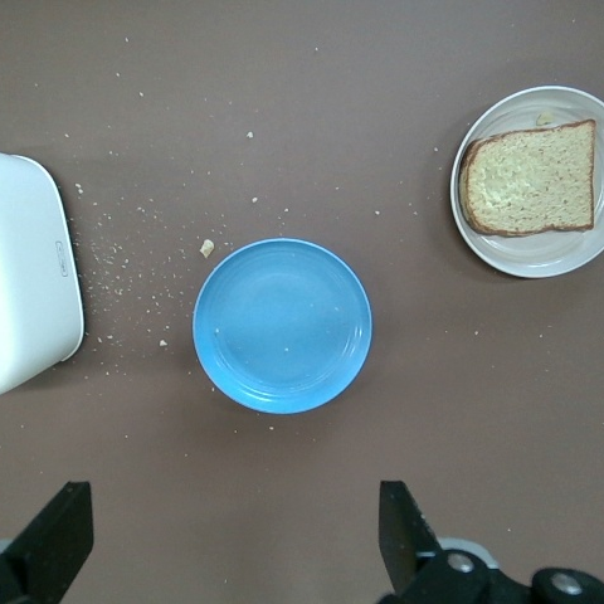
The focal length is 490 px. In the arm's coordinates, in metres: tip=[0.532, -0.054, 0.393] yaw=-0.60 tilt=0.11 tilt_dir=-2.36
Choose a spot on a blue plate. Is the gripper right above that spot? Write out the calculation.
Blue plate: at (282, 308)
Going straight down, the gripper lands at: (266, 295)
Offset right in the picture ≈ 0.018 m
Offset up in the picture ≈ -0.016 m
Picture right, in the arm's axes = (cos(yaw), sin(yaw)) = (cos(-0.60), sin(-0.60)) = (0.825, -0.565)
Picture up, in the arm's axes = (-sin(yaw), cos(yaw)) = (0.565, 0.825)
Move = offset right · picture right + offset up · picture up = 0.018 · (0.825, -0.565) + (-0.016) · (0.565, 0.825) = (0.006, -0.023) m
Goal = tip + move = (0.532, -0.054) + (0.006, -0.023) = (0.538, -0.077) m
Distance to move = √(0.006² + (-0.023)²) = 0.024 m
Lined up (within 0.02 m)? 0.024 ≥ 0.02, so no
